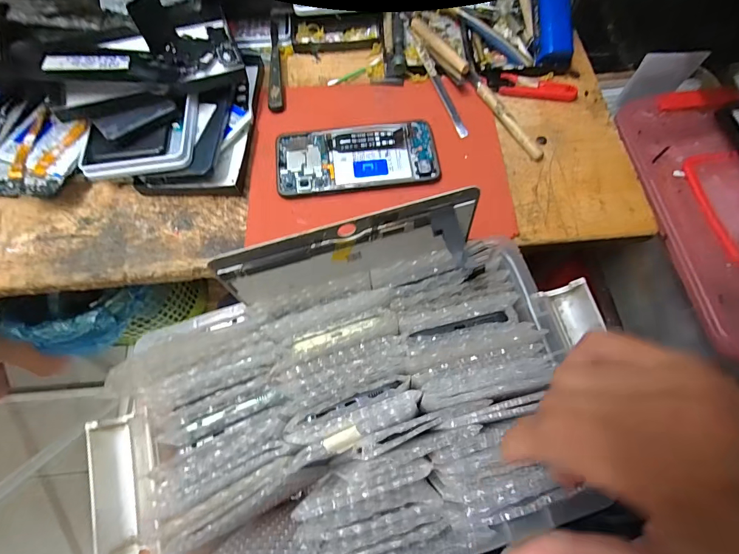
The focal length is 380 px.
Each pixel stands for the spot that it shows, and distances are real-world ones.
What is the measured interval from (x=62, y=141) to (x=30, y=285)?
14.3 centimetres

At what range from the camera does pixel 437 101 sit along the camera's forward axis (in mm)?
404

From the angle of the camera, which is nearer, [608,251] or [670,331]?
[670,331]

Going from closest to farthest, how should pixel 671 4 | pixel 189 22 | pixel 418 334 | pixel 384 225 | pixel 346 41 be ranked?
1. pixel 384 225
2. pixel 418 334
3. pixel 189 22
4. pixel 346 41
5. pixel 671 4

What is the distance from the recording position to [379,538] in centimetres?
23.1

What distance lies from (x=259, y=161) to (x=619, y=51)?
0.650m

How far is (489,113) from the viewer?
396 mm

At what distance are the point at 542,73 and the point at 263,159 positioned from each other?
314 mm

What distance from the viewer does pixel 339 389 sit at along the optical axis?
0.845 ft

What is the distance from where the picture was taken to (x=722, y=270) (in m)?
0.367

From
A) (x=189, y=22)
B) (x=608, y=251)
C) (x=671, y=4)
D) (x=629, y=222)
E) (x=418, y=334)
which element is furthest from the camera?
(x=671, y=4)

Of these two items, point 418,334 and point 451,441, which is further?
point 418,334

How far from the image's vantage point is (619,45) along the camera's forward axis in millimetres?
645

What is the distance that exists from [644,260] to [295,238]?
42.5 cm

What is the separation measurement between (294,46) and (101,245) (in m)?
0.301

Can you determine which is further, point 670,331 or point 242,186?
point 670,331

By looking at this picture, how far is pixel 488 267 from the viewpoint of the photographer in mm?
274

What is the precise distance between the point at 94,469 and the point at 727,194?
0.608m

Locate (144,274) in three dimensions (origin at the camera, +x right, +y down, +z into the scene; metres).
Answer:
(-0.206, -0.003, 0.347)

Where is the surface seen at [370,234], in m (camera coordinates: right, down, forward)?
(0.001, -0.026, 0.229)

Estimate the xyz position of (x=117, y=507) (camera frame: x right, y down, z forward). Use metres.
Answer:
(-0.176, 0.161, 0.264)

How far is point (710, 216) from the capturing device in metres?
0.385

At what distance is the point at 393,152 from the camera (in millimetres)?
375
